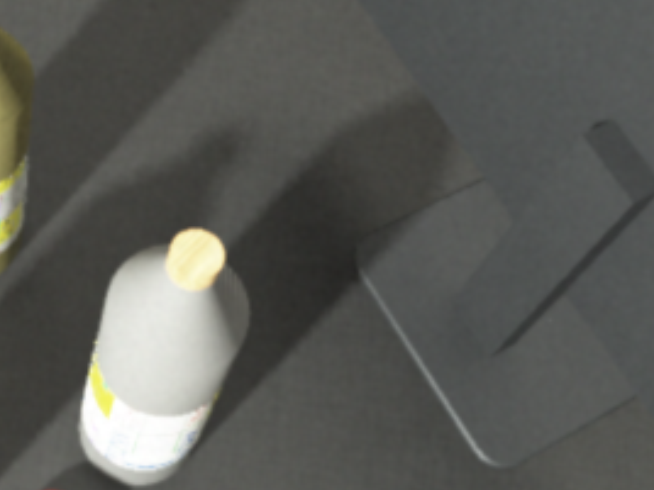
Find the real distance, not the image one, between the point at x=186, y=101 and the point at x=447, y=249. Tell me briefly. About 254 mm apart.
Estimate how far from the lens the point at x=633, y=454 is. Tell me briefly. The camera is 1118 mm from the point at x=633, y=454.
In the actual world, the point at x=220, y=461 is how far from the point at x=198, y=18? Tell me briefly. approx 406 mm
